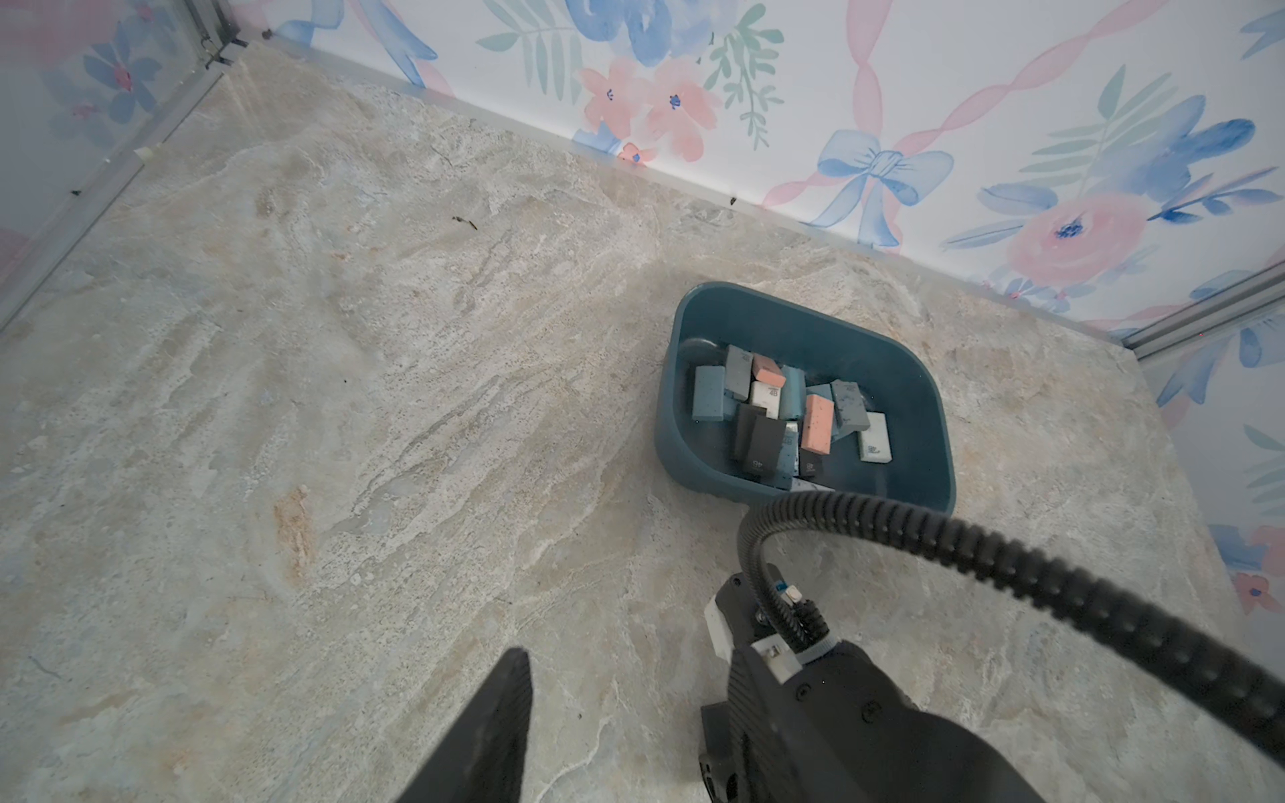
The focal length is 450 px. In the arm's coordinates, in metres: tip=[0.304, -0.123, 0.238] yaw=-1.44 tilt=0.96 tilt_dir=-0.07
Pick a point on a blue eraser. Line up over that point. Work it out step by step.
Blue eraser: pixel (707, 397)
Spot straight below the gripper: (536, 654)
Offset right in the image: about 0.118 m
Offset up in the image: about 0.175 m
Image right, in the arm's axes = (cos(yaw), sin(yaw)) = (cos(-1.44), sin(-1.44)) = (0.130, -0.991)
Image up, in the arm's axes = (-sin(yaw), cos(yaw)) = (0.991, 0.130)
Move = offset right * image right + offset up * image up = 0.118 * (0.130, -0.991) + 0.175 * (0.991, 0.130) = (0.189, -0.094) m
Target = tip + move = (0.304, -0.123) + (0.189, -0.094) = (0.493, -0.217) m
Length of the move = sqrt(0.189^2 + (-0.094)^2) = 0.211 m
Lined up to begin with (within 0.02 m)? 0.211 >= 0.02, so no
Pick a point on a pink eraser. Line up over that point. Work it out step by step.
Pink eraser: pixel (818, 413)
Spot straight below the gripper: (536, 654)
Offset right in the image: about 0.216 m
Offset up in the image: about 0.170 m
Image right, in the arm's axes = (cos(yaw), sin(yaw)) = (cos(-1.44), sin(-1.44)) = (0.130, -0.991)
Image up, in the arm's axes = (-sin(yaw), cos(yaw)) = (0.991, 0.130)
Move = offset right * image right + offset up * image up = 0.216 * (0.130, -0.991) + 0.170 * (0.991, 0.130) = (0.197, -0.192) m
Target = tip + move = (0.304, -0.123) + (0.197, -0.192) = (0.501, -0.315) m
Length of the move = sqrt(0.197^2 + (-0.192)^2) = 0.275 m
Lined up to begin with (within 0.02 m)? 0.275 >= 0.02, so no
